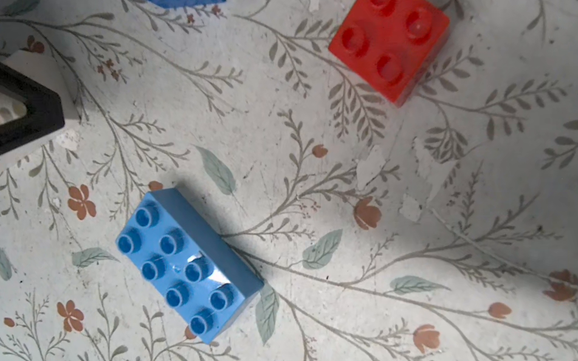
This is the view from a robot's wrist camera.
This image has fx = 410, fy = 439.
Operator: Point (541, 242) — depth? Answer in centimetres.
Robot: 14.7 centimeters
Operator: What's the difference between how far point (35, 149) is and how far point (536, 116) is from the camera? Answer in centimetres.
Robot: 9.3 centimeters
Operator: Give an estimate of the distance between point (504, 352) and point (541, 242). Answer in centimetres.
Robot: 4.5 centimeters
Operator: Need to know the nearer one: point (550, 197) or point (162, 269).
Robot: point (550, 197)
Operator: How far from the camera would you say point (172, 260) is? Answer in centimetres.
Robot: 18.9 centimeters
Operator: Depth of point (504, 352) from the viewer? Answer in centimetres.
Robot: 15.4 centimeters
